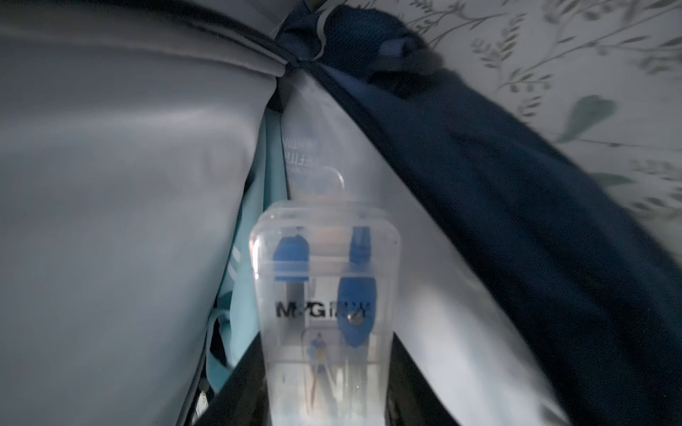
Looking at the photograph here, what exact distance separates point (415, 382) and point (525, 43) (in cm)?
22.2

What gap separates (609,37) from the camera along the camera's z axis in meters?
0.15

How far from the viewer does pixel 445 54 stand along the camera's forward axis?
206 mm

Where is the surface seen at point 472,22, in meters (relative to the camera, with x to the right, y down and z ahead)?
(0.116, -0.140, 0.194)

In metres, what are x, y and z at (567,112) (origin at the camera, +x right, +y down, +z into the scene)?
(0.156, -0.058, 0.157)

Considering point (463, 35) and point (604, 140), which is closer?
point (604, 140)

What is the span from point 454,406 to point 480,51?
0.23 meters

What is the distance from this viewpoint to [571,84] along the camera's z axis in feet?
0.51

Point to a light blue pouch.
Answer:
[240, 288]

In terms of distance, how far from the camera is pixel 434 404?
2.38 inches

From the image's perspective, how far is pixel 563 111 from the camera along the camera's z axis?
0.518 feet

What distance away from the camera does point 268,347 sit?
7.2 centimetres

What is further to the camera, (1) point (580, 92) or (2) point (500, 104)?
(2) point (500, 104)

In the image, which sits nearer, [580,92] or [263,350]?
[263,350]

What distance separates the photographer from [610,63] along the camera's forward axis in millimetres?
145

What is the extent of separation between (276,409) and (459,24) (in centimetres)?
27.0

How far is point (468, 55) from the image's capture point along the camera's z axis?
0.640 ft

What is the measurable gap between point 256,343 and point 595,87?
23.2 centimetres
